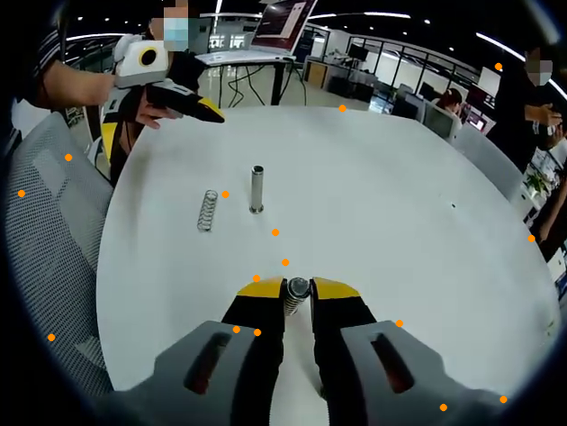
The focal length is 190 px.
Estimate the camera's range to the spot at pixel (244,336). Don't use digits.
six centimetres
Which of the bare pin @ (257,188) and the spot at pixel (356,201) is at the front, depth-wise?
the bare pin @ (257,188)
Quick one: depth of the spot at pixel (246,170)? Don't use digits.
twenty-nine centimetres
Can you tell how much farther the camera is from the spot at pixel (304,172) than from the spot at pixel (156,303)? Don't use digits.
eighteen centimetres
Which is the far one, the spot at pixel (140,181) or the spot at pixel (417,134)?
the spot at pixel (417,134)
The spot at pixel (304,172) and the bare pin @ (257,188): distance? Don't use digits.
twelve centimetres
